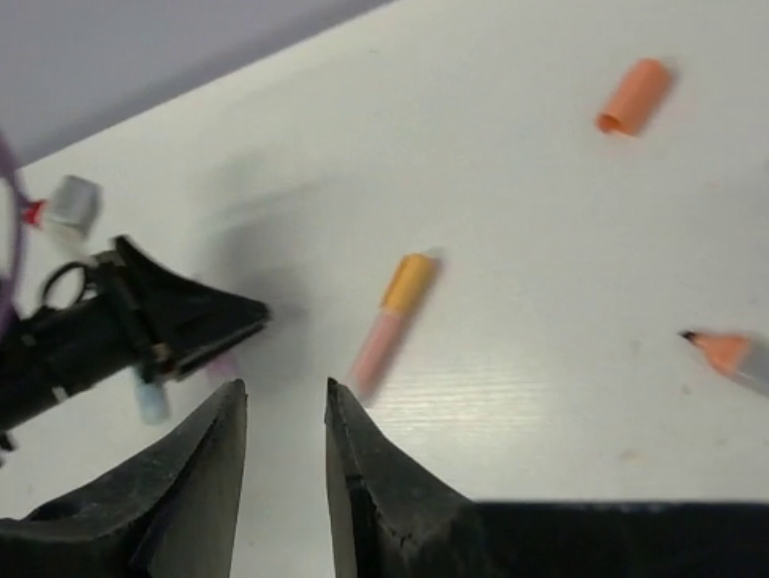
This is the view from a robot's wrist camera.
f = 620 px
(1) From this photo, how wide is the orange cap at column 646, row 83?
Solution: 2.5 cm
(2) Please tell me the depth of the pen at column 752, row 360 as seen from the camera.
Solution: 32.4 cm
